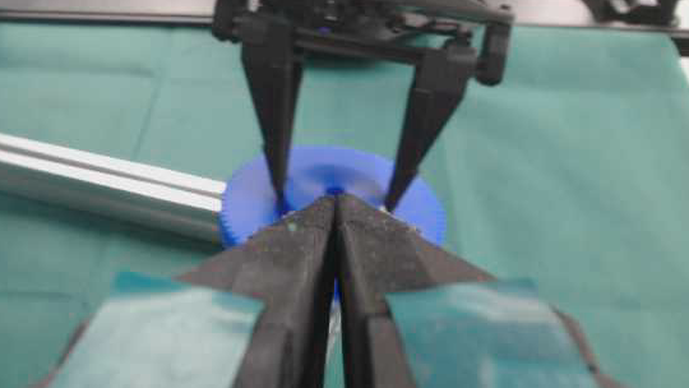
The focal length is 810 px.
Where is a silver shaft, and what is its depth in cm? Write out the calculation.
Location: (157, 197)
Endpoints: (67, 206), (77, 150)
Size in pixels = sqrt((77 - 67)^2 + (206 - 150)^2) = 57 px
Real size ≈ 3.3 cm
Distance from the camera = focal length * real size / size in pixels = 810 * 3.3 / 57 = 46.9 cm
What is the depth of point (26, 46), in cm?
63.1
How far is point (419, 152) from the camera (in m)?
0.33
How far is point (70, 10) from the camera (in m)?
0.68
